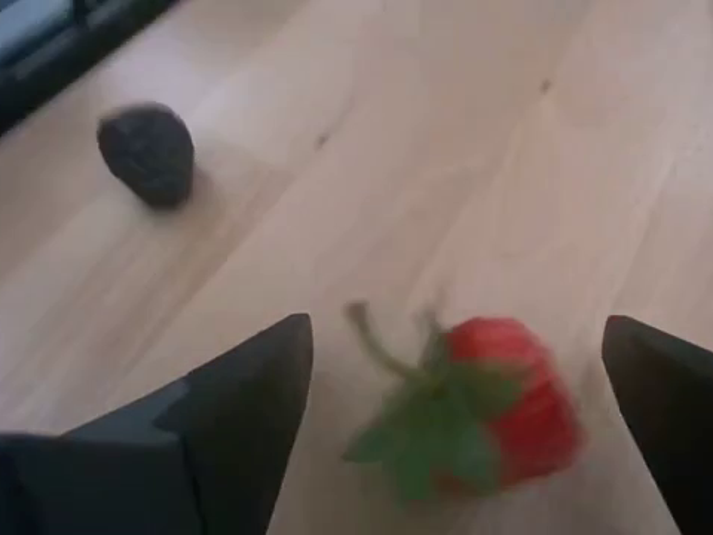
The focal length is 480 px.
Gripper needs to go left or right to reach the dark berry? Answer in a sentence. The lateral correction needed for the dark berry is to the left.
If we only count the gripper's forward direction, how far is the dark berry from the fingertips? Answer in a sentence. The along-axis distance from the fingertips to the dark berry works out to 1.2 inches.
Determine the left-right offset of the red strawberry from the fingertips. Answer in a sentence. In the left-right direction, the red strawberry is displaced from the claw by 0.3 inches to the right.
depth of the red strawberry
Answer in a sentence. Seen from the camera, the red strawberry lies at a depth of 3.5 inches.
